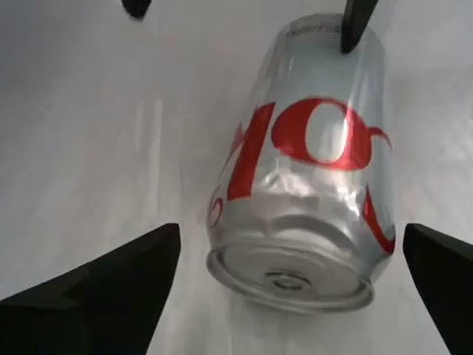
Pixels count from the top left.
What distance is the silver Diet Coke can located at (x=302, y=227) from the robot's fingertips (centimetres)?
About 2.4 cm.
